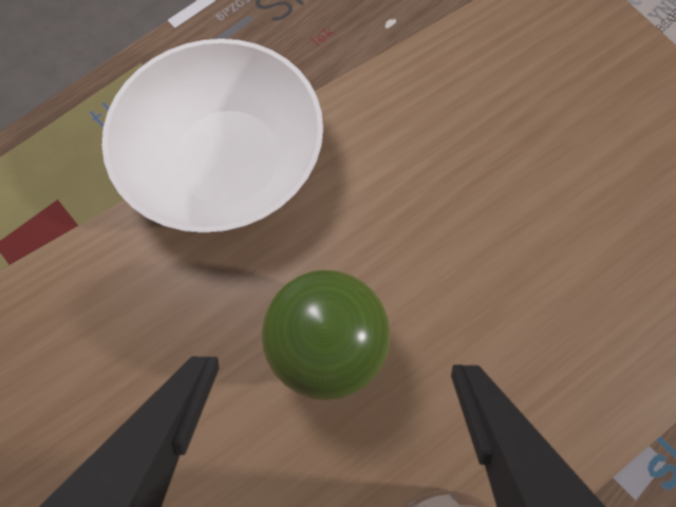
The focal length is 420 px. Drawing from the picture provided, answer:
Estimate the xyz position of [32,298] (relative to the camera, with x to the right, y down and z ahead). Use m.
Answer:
(-0.188, 0.028, 0.260)

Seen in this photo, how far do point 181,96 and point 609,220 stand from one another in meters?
0.30

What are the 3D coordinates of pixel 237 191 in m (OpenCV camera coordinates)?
(-0.066, -0.040, 0.276)

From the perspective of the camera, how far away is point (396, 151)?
290 mm

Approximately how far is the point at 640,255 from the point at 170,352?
29.9 centimetres

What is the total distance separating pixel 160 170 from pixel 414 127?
0.570ft

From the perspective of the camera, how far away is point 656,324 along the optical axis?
0.846ft

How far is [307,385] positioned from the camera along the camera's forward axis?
0.643ft

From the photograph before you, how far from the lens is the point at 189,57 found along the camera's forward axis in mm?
274

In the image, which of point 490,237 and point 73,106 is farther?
point 73,106

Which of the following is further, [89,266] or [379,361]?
[89,266]

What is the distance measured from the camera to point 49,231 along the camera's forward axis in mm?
273

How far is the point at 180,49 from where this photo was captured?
269 mm

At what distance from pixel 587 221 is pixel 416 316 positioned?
0.430 ft

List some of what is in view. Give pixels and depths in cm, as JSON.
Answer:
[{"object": "bowl", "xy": [212, 135], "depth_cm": 28.8}, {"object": "ball", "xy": [325, 335], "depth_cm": 18.9}]

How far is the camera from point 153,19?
1372 millimetres

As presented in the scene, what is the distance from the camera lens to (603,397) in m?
0.25
